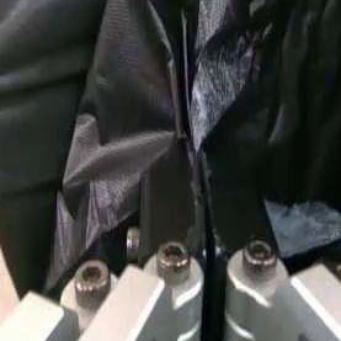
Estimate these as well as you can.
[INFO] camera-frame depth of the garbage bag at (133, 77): 12.6 centimeters
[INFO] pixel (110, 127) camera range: 13.3 centimeters
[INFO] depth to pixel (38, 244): 16.5 centimeters
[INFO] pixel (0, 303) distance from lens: 26.6 centimeters
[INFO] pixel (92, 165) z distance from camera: 13.4 centimeters
